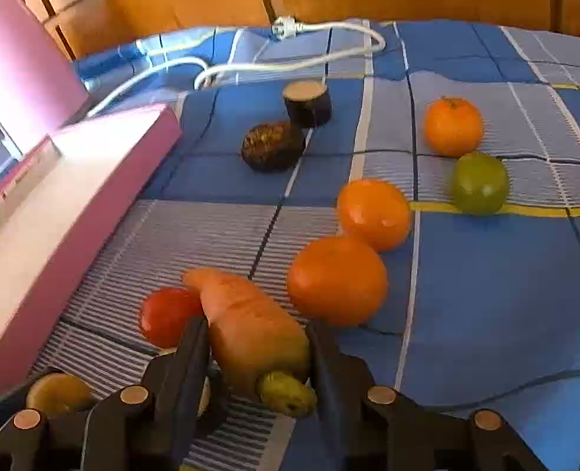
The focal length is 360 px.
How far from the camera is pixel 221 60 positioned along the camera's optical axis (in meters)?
0.415

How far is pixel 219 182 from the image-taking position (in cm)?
24.5

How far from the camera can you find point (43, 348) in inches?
6.68

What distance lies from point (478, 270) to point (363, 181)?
70 millimetres

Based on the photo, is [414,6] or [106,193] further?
[414,6]

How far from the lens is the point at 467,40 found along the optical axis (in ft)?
1.033

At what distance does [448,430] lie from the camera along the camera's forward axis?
0.071m

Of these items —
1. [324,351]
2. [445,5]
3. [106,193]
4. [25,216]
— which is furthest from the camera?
[445,5]

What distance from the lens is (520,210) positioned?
172 mm

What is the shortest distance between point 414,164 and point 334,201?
0.058m

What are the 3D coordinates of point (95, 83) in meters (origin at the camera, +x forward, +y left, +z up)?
(0.502, 0.318, 0.254)

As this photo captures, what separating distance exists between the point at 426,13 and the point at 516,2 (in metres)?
0.130

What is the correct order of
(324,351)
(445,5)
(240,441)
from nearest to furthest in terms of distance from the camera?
(324,351), (240,441), (445,5)

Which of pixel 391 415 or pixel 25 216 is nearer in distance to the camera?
pixel 391 415

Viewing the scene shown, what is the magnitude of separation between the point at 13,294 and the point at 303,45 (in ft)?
1.207

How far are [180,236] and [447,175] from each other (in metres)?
0.167

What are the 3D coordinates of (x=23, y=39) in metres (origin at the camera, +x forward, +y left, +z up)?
(0.309, 0.324, 0.246)

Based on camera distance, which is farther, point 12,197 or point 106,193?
point 12,197

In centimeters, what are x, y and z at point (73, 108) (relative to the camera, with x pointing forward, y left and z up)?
(39.7, 28.3, 16.9)

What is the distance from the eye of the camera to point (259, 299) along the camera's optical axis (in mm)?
118

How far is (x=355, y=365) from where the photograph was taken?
94 millimetres

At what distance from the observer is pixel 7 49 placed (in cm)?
29.7

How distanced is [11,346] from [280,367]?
0.154 m
